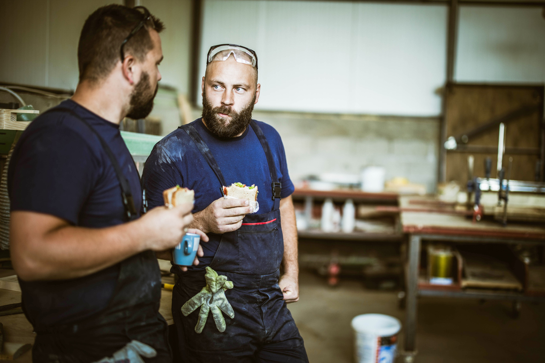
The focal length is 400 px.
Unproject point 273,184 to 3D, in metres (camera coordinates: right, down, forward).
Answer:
(0.00, 0.02, 1.94)

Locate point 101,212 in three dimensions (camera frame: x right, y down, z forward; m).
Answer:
(-0.49, 0.09, 1.16)

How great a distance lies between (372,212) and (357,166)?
0.86 metres

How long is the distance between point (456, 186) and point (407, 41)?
2.39 m

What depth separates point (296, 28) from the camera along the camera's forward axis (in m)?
5.98

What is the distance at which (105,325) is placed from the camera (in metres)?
1.19

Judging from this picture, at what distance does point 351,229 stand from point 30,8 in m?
4.19

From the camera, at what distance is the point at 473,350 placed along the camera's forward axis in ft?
11.9

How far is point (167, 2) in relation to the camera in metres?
5.50

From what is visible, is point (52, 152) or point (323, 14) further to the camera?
point (323, 14)

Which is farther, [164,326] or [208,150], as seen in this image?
[208,150]

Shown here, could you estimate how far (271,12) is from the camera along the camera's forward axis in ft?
19.6

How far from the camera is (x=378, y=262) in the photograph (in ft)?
18.0

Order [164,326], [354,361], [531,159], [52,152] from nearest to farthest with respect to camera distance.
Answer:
[52,152]
[164,326]
[354,361]
[531,159]

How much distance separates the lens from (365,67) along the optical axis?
19.4 ft

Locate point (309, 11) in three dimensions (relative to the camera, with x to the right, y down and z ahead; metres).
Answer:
(0.54, -2.52, 5.94)

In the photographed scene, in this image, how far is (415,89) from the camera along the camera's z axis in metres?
5.86

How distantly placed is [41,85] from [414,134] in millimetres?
4797

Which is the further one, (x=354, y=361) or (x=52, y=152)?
(x=354, y=361)

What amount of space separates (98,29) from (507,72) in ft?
20.1

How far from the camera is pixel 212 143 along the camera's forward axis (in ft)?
6.07

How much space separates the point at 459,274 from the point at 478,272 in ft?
0.85

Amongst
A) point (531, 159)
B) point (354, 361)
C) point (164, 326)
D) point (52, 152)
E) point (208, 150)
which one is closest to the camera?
point (52, 152)
